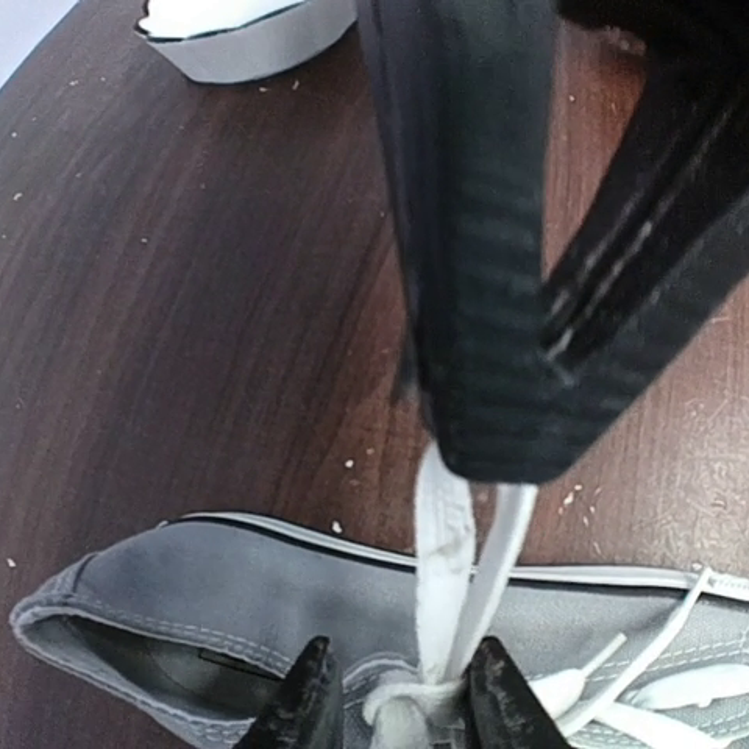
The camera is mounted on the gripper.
Query: If the robot shifts sideways to the camera's left, does it go away from or toward the shoe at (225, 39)?
Result: Toward
Query: Answer true or false: the knot is to the left of the shoe.
Result: False
Query: If the knot were moved to exactly where the shoe is, would it look bigger in the photo?
Result: No
